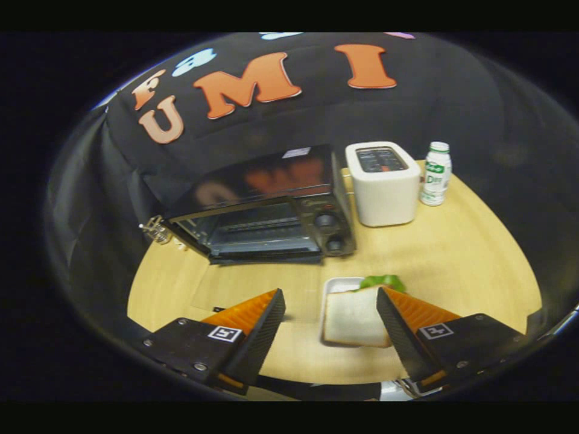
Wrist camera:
**How far apart, point to point, are point column 265, row 184 and the small white tray @ column 338, row 283? Reply in plain English.**
About 8.8 inches.

**Quick one: point column 219, row 173 nearer the lens than point column 449, row 286? Yes or no?**
No

**Determine whether point column 288, row 281 is positioned farther from the camera than the small white tray @ column 338, row 283. Yes or no?**
Yes

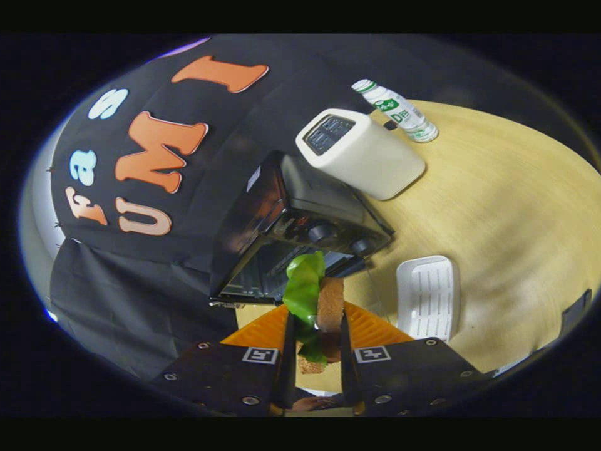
**How far apart, point to point, are the green label @ column 396, row 111 and the white ribbed tray @ column 427, row 294? Reply in plain English.**
About 13.2 inches.

**Quick one: the white ribbed tray @ column 427, row 294 nearer the lens than point column 422, row 161? Yes or no?**
Yes

**Determine whether the toaster oven @ column 293, row 219 is positioned farther from the camera than the white slot toaster @ column 362, row 156. Yes or no?**
No

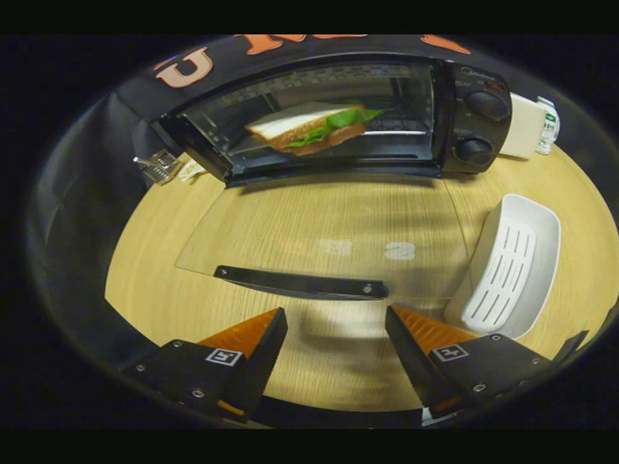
**How far apart, point to point, are point column 490, row 144 and the black toaster oven @ column 470, row 122? Reply in plain English.**
About 1.5 inches.

**Determine whether point column 473, row 348 is positioned farther from the camera than point column 263, row 258. Yes or no?**
No

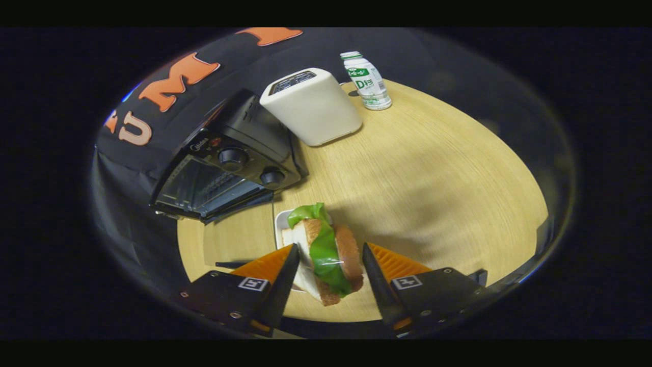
**How far apart, point to point, are the round wooden table @ column 433, row 168 and point column 290, row 68? Reply in plain English.**
About 21.0 inches.

**Determine whether point column 361, row 134 is positioned farther from the camera than the round wooden table @ column 433, row 168. Yes or no?**
Yes

